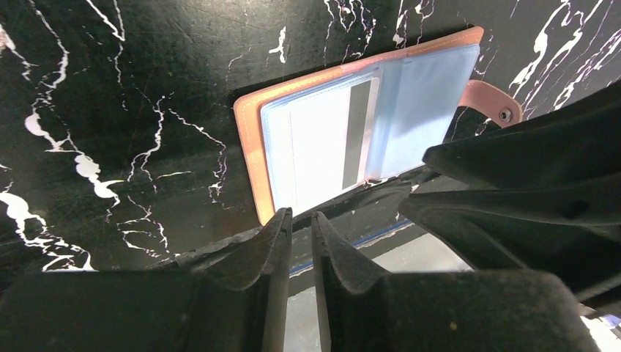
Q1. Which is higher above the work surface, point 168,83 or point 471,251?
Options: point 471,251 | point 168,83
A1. point 471,251

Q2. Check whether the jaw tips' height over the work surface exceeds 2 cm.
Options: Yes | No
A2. Yes

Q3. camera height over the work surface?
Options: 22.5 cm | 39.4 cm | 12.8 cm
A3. 12.8 cm

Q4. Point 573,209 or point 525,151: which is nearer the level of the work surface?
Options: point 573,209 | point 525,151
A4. point 525,151

